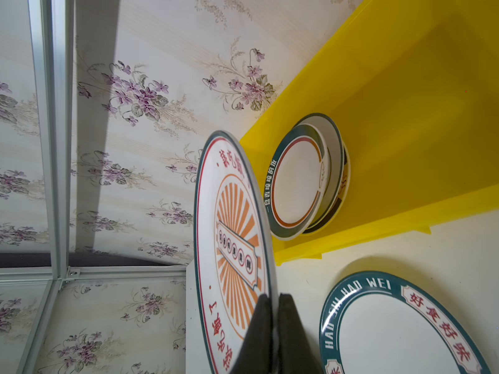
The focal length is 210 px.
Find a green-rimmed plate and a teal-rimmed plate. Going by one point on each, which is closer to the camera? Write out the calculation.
Green-rimmed plate: pixel (298, 168), depth ≈ 34.4 cm
Teal-rimmed plate: pixel (386, 329), depth ≈ 24.3 cm
Compare the depths: 24.3 < 34.4
Closer to the camera: teal-rimmed plate
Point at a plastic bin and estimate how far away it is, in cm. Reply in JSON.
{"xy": [429, 79], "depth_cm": 25.7}
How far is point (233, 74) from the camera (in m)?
0.377
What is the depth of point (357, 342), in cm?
26.8
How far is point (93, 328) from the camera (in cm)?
65.8
